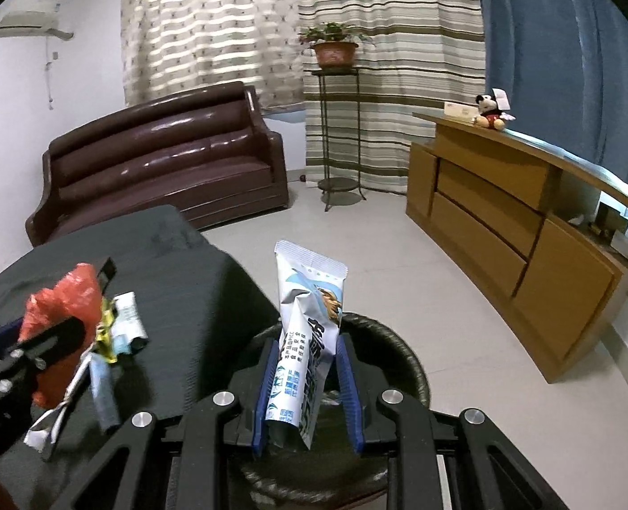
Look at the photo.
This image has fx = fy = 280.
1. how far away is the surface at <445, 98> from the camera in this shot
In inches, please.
~55.2 in.
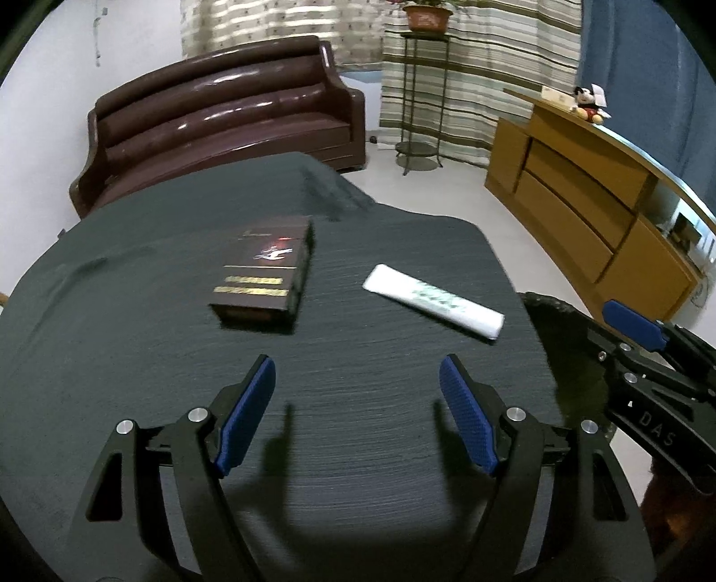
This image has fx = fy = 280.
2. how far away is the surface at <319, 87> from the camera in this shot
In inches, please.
~60.6 in.
